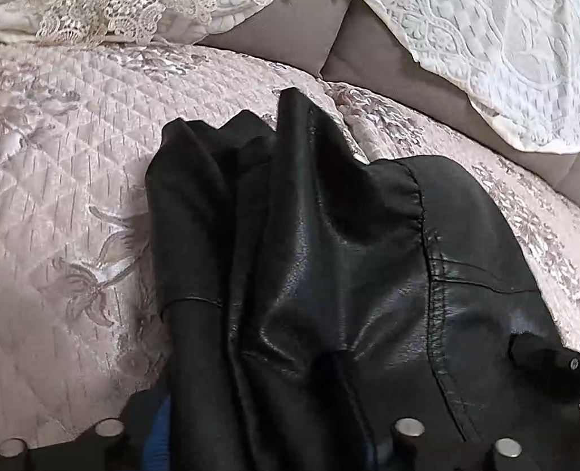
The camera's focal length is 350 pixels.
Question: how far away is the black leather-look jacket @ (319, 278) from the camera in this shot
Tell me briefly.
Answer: 13 cm from the camera.

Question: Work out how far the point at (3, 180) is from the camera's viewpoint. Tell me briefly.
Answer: Somewhere near 15 cm.

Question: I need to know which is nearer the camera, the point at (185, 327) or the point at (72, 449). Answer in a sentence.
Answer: The point at (72, 449) is closer.

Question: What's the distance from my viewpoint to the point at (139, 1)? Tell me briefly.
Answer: Close to 32 cm.

